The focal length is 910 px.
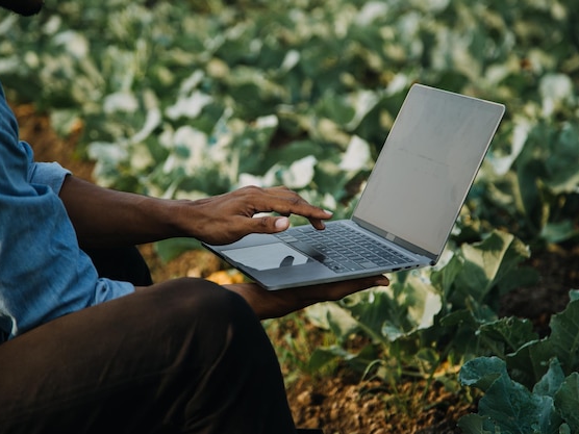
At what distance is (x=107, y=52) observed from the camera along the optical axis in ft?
19.8

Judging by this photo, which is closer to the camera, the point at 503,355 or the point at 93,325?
the point at 93,325

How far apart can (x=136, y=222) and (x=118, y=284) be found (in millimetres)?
481

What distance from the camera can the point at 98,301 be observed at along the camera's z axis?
173cm

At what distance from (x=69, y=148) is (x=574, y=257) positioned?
11.2ft

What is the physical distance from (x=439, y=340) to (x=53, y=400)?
4.92 feet

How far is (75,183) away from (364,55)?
13.4ft

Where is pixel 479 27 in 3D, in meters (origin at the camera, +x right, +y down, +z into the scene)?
(1.25, -1.25, 5.98)

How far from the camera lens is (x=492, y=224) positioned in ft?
12.2

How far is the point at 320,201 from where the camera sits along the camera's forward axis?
130 inches

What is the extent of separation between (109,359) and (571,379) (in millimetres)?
1029

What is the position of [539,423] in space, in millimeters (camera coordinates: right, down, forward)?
(565, 466, 2050)

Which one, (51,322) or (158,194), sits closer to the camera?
(51,322)

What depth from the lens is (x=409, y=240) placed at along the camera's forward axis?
2.27m

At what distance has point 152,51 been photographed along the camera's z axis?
245 inches

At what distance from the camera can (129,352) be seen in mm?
1609

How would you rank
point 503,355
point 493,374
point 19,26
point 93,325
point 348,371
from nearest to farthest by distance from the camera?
point 93,325, point 493,374, point 503,355, point 348,371, point 19,26

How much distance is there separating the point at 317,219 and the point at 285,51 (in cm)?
426

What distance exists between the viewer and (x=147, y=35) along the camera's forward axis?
6.44m

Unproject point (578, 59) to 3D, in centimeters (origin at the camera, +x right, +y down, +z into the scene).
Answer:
(191, -104, 600)

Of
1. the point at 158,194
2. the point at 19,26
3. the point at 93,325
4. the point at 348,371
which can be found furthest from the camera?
the point at 19,26

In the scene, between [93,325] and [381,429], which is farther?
[381,429]

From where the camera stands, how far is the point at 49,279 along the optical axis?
165cm
